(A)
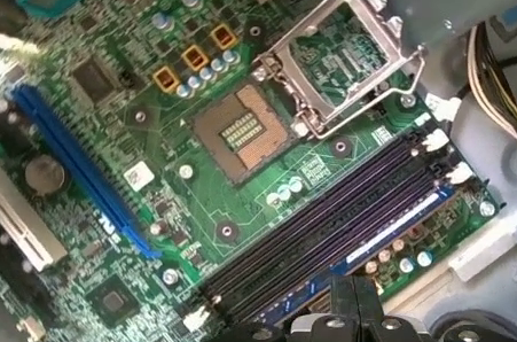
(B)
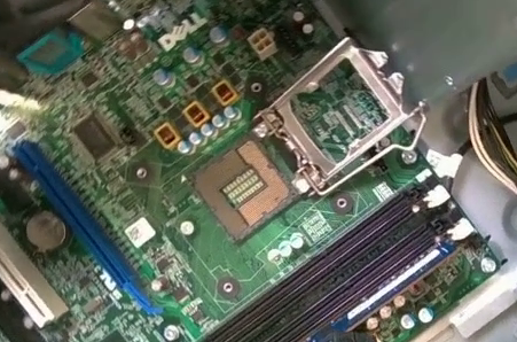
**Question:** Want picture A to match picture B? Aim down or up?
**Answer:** up

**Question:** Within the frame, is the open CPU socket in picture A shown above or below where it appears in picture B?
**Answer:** above

